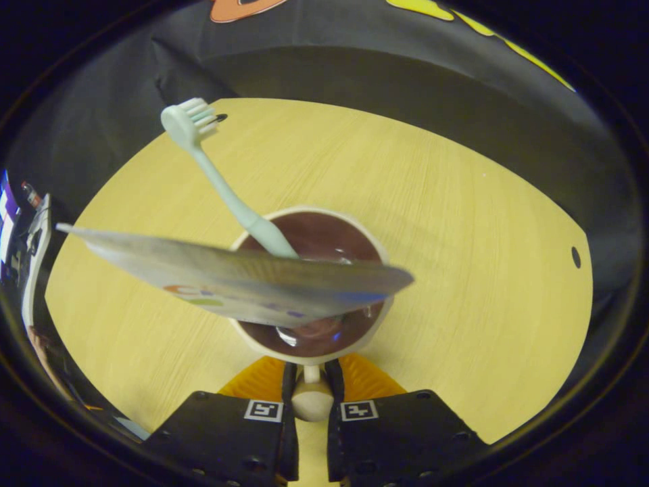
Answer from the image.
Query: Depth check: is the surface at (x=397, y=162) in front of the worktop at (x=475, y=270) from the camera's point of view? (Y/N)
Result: N
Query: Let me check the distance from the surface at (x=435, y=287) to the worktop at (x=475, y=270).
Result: 73mm
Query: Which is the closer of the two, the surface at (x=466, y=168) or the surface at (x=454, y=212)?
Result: The surface at (x=454, y=212)
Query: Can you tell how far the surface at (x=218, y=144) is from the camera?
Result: 346mm
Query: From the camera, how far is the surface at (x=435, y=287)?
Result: 223mm
